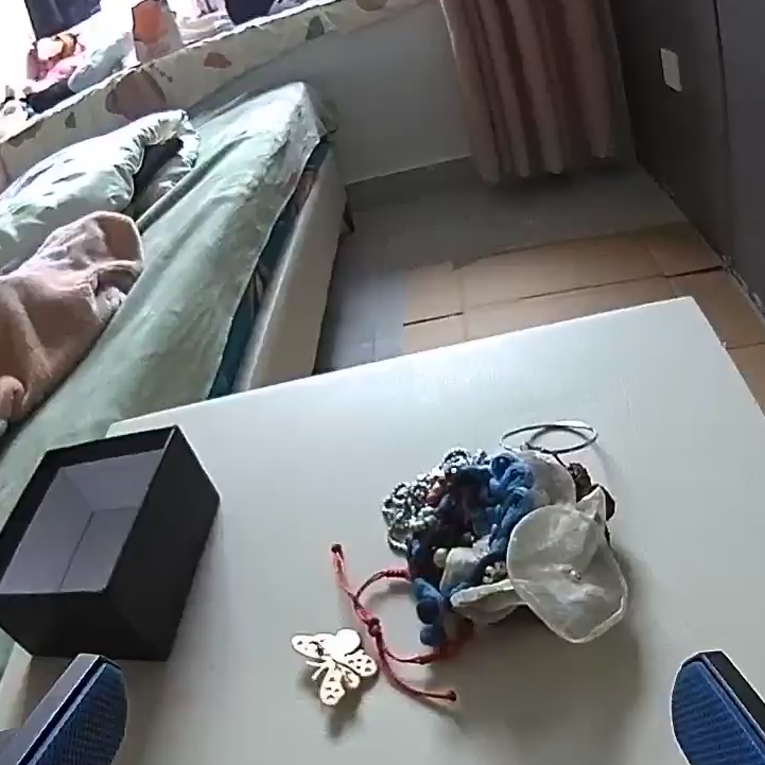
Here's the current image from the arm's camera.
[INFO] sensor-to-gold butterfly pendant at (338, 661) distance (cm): 28
